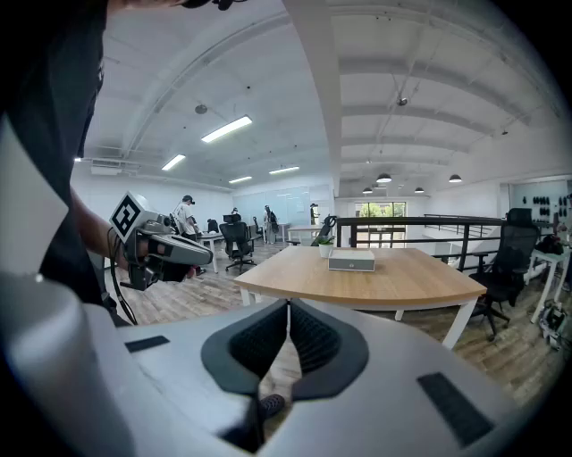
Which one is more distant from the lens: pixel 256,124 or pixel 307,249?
My answer is pixel 256,124.
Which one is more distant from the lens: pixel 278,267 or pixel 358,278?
My answer is pixel 278,267.
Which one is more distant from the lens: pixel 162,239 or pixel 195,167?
My answer is pixel 195,167.
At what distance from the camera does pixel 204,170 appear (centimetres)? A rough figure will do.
Around 511 centimeters.
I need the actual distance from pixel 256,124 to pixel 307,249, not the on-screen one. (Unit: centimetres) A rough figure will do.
About 359 centimeters, straight-line.
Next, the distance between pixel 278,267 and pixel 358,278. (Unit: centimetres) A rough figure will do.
Just about 46 centimeters.
